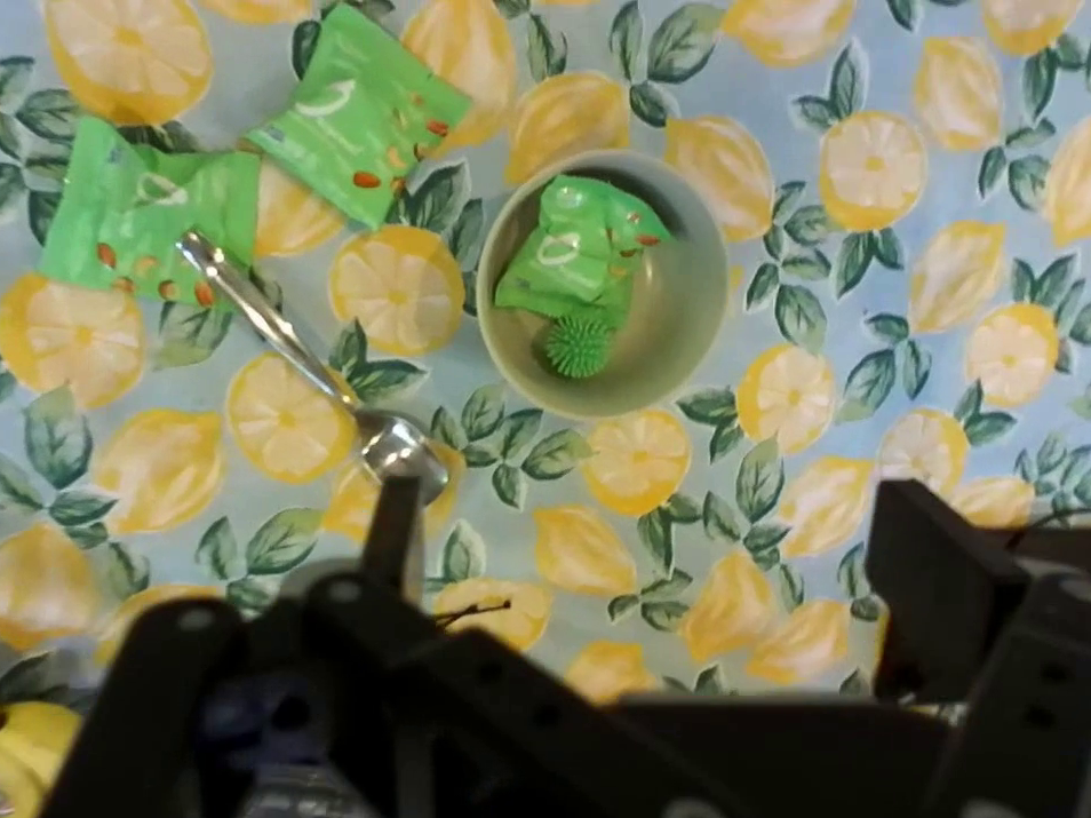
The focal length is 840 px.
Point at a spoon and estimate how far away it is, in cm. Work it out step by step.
Pixel: (396, 453)
Edge pixels: (186, 260), (441, 491)
Apparent size = √((441 - 186)² + (491 - 260)²) = 344 px
Real size ≈ 19.4 cm
Distance = focal length · real size / apparent size = 840 · 19.4 / 344 = 47.4 cm
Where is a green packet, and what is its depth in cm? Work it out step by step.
Pixel: (371, 116)
Edge pixels: (306, 183), (407, 50)
Apparent size = √((407 - 306)² + (183 - 50)²) = 167 px
Real size ≈ 9.2 cm
Distance = focal length · real size / apparent size = 840 · 9.2 / 167 = 46.3 cm
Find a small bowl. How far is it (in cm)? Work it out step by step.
Pixel: (681, 287)
Edge pixels: (551, 167), (651, 404)
Apparent size = √((651 - 551)² + (404 - 167)²) = 257 px
Real size ≈ 14.7 cm
Distance = focal length · real size / apparent size = 840 · 14.7 / 257 = 48.0 cm
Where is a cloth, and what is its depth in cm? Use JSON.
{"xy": [950, 156], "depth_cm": 55.4}
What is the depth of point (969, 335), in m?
0.59
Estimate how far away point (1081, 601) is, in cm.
11.3
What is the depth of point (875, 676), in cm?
65.1
